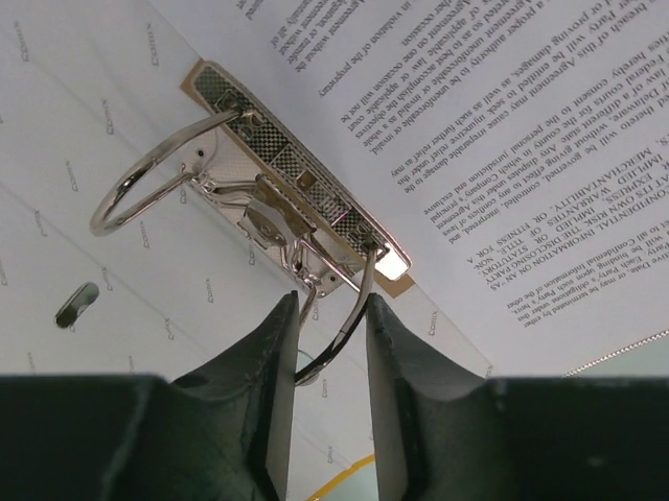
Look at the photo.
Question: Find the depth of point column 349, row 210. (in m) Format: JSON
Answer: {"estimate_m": 0.175}

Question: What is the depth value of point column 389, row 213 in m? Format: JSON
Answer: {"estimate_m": 0.176}

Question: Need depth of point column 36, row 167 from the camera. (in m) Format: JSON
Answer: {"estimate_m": 0.198}

